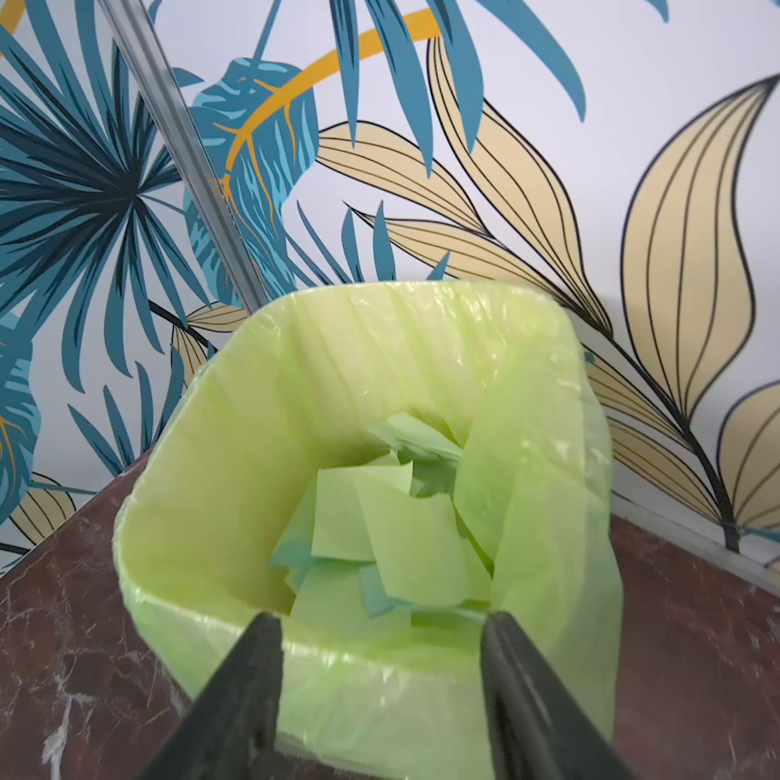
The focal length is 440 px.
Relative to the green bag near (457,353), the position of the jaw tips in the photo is lower.
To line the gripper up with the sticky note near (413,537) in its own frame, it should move 1.9 cm to the right and 10.6 cm down.
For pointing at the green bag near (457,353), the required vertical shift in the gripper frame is down.
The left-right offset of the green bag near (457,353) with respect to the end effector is 5.0 cm to the right.
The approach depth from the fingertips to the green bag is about 20.9 cm.
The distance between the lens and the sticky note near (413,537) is 26.2 cm.
